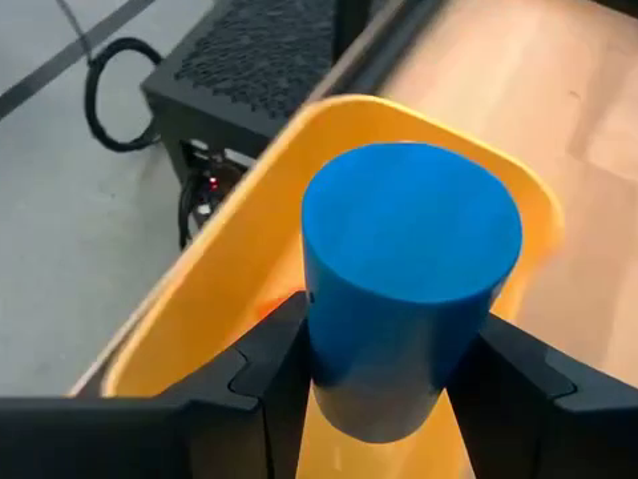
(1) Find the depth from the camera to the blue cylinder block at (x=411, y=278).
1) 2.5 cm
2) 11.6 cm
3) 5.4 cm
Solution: 3
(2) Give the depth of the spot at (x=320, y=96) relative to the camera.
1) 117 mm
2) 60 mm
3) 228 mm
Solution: 3
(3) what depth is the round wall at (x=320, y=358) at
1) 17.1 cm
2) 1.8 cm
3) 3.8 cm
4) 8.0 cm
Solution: 4
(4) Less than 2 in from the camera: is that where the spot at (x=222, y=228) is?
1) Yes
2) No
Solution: 2
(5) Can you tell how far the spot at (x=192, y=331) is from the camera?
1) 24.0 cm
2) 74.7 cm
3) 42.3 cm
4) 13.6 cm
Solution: 4
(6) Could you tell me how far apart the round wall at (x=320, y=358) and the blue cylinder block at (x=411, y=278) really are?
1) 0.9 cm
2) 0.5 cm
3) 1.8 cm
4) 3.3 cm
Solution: 4
